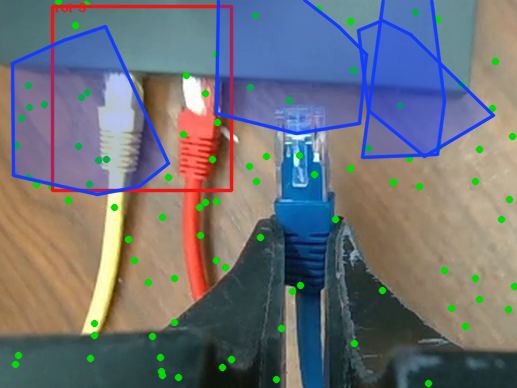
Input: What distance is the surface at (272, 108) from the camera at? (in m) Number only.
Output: 0.209
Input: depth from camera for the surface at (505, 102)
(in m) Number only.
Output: 0.189
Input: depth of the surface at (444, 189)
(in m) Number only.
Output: 0.197
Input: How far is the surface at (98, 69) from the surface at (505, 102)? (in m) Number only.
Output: 0.136
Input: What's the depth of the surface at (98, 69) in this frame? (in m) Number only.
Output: 0.199
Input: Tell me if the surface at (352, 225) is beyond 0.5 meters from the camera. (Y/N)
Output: N.
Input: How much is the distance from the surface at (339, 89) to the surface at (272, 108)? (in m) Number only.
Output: 0.025
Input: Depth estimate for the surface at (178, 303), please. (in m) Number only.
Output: 0.222
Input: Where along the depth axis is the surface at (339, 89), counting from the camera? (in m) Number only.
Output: 0.202
